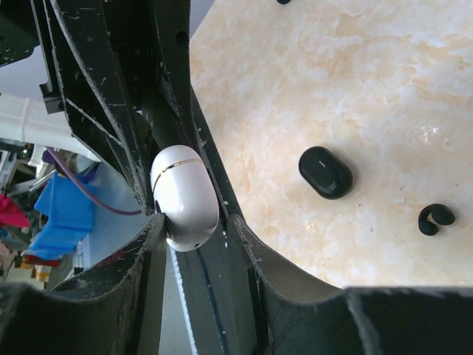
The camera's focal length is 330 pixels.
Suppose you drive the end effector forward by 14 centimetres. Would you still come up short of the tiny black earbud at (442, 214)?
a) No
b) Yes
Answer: a)
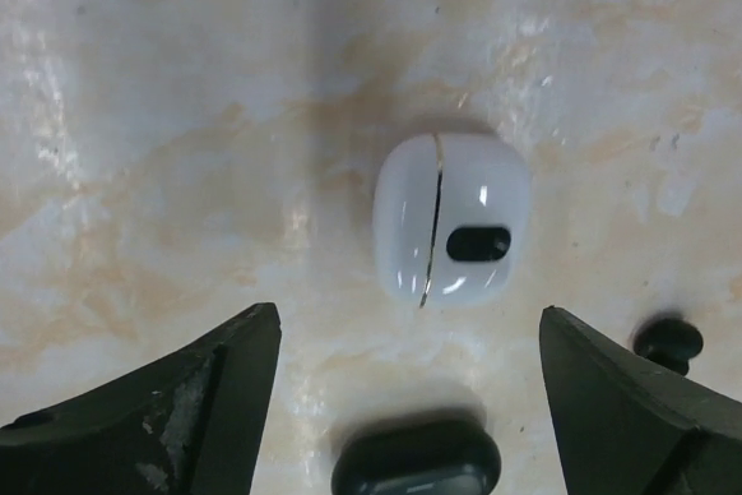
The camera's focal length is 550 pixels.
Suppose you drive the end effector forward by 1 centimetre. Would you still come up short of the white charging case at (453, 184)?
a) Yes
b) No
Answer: a)
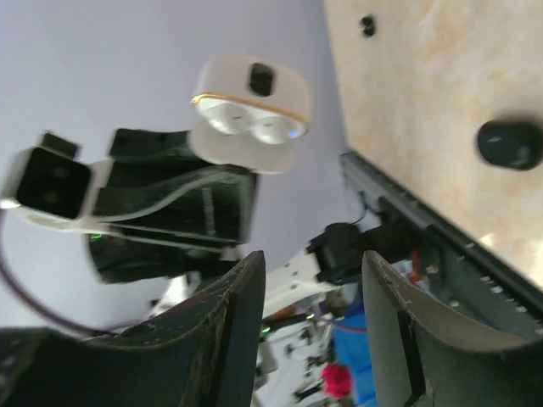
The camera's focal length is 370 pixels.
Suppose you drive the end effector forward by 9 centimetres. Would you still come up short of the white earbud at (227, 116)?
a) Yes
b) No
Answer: b)
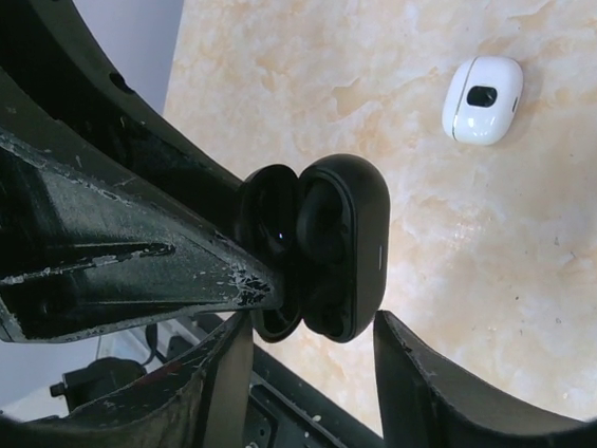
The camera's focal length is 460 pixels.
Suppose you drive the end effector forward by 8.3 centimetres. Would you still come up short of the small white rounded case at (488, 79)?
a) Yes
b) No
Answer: a)
